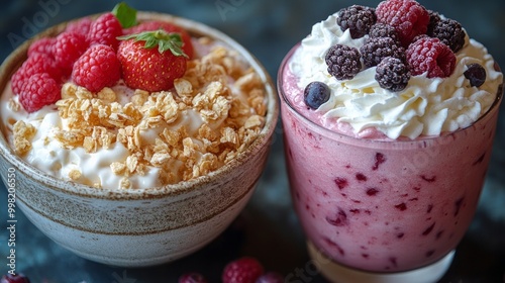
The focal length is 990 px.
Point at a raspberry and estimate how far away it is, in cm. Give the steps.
Pixel: (430, 58)
Edges: (407, 52), (455, 65)
Size in the image = √((455 − 407)² + (65 − 52)²) = 50 px
Real size ≈ 2.1 cm
Distance from the camera = focal length × real size ÷ size in the image = 990 × 2.1 ÷ 50 = 41.6 cm
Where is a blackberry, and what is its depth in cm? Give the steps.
Pixel: (380, 51)
Edges: (361, 53), (403, 48)
Size in the image = √((403 − 361)² + (53 − 48)²) = 42 px
Real size ≈ 1.8 cm
Distance from the camera = focal length × real size ÷ size in the image = 990 × 1.8 ÷ 42 = 42.4 cm
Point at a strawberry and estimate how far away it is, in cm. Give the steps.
Pixel: (152, 60)
Edges: (119, 61), (187, 60)
Size in the image = √((187 − 119)² + (61 − 60)²) = 68 px
Real size ≈ 3.1 cm
Distance from the camera = focal length × real size ÷ size in the image = 990 × 3.1 ÷ 68 = 45.1 cm
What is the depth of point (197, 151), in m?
0.45
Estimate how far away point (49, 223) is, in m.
0.45
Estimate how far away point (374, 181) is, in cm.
43.2
